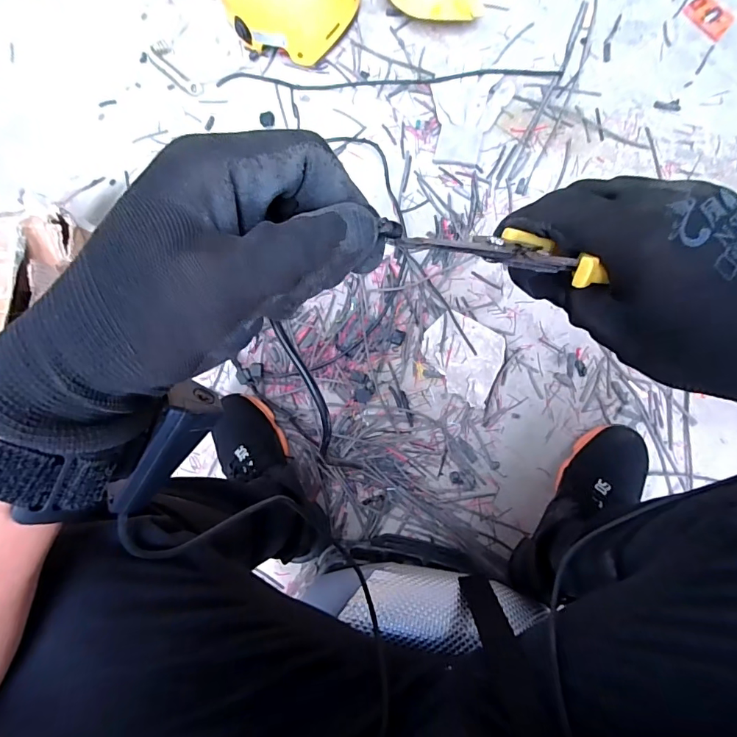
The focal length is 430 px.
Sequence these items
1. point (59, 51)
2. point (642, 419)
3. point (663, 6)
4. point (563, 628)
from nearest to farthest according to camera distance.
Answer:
point (563, 628) → point (642, 419) → point (663, 6) → point (59, 51)

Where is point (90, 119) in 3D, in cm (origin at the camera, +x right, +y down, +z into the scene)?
(-51.9, -46.4, 80.5)

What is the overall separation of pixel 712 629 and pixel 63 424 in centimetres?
36.0

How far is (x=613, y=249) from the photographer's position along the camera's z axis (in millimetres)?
180

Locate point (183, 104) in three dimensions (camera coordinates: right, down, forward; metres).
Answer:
(-0.336, -0.480, 0.784)

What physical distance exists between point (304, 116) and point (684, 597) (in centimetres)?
82.0

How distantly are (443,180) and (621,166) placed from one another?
0.281m

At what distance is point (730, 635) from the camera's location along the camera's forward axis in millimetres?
253

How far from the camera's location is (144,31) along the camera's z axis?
0.810 m

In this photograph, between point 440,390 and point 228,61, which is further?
point 228,61

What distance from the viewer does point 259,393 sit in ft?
2.312

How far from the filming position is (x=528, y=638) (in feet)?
1.294

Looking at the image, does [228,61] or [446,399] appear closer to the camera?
[446,399]

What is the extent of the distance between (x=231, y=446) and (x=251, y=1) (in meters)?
0.724

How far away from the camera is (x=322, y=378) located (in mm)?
692

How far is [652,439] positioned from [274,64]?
2.909 ft

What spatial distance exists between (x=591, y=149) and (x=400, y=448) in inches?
22.50

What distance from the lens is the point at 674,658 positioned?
0.274 meters

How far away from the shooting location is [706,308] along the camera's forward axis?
0.540 feet

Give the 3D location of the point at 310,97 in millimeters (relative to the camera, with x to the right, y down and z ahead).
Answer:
(-102, -478, 761)

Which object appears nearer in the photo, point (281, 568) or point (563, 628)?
point (563, 628)

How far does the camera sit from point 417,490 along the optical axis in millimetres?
655

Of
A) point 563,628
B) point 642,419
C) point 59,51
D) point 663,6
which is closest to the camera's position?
point 563,628
